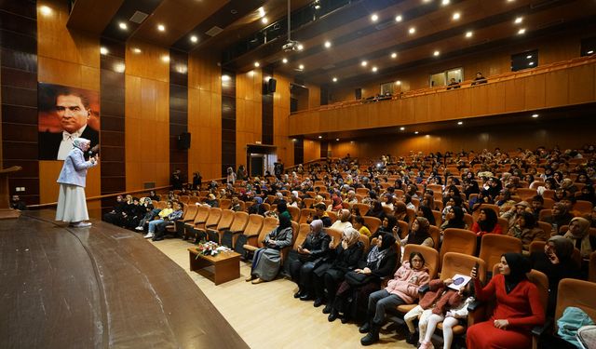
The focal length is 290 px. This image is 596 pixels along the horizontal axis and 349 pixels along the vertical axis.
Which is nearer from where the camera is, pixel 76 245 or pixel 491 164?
pixel 76 245

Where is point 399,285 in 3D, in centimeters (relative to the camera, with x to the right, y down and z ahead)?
(101, 111, 290)

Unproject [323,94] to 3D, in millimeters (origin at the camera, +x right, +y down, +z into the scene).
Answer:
(1533, -4793, 17359)

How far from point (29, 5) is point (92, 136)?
12.6 feet

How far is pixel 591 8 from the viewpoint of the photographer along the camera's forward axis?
9203 millimetres

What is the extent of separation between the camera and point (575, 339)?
1.87 m

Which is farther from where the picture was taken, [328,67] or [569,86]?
[328,67]

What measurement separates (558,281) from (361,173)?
29.8 ft

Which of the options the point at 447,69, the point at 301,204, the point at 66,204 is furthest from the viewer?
the point at 447,69

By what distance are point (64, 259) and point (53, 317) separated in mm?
967

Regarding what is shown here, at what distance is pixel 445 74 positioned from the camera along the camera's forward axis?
44.8 feet

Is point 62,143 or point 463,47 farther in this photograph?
point 463,47

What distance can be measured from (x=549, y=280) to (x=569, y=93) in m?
9.04

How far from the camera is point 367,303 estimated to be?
300 cm

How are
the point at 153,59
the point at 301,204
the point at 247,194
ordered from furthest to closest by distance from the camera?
1. the point at 153,59
2. the point at 247,194
3. the point at 301,204

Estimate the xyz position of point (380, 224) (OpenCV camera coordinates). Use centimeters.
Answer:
(123, 75, 433)

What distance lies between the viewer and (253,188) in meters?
9.49

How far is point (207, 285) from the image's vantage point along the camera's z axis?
163 inches

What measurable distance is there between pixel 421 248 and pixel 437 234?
662mm

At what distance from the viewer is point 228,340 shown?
107 centimetres

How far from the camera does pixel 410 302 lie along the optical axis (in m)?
2.76

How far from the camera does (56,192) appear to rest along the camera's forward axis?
337 inches

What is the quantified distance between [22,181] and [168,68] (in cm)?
587
